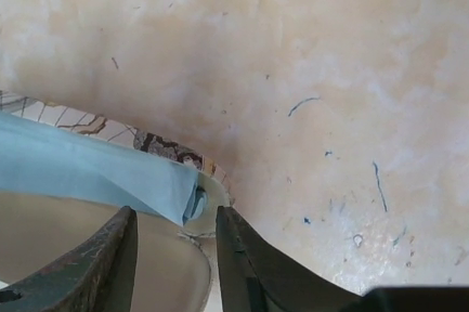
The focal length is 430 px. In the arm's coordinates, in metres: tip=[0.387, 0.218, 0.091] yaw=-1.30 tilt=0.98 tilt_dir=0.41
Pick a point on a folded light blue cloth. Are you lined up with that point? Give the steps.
Folded light blue cloth: at (61, 161)
Spot straight below the gripper: (197, 211)
Gap right in the image ≈ -0.075 m
Gap up in the image ≈ 0.024 m
Image right, in the arm's axes = (cos(yaw), sin(yaw)) = (cos(-1.30), sin(-1.30)) = (0.267, -0.964)
Image up, in the arm's axes = (-sin(yaw), cos(yaw)) = (0.964, 0.267)
Move = gap right · image right + gap up · image up = -0.075 · (0.267, -0.964) + 0.024 · (0.964, 0.267) = (0.003, 0.079) m
Target = tip + move = (0.387, 0.218) + (0.003, 0.079) = (0.390, 0.297) m
Length of the move = √(0.003² + 0.079²) = 0.079 m
Lined up (within 0.02 m)? 0.079 ≥ 0.02, so no
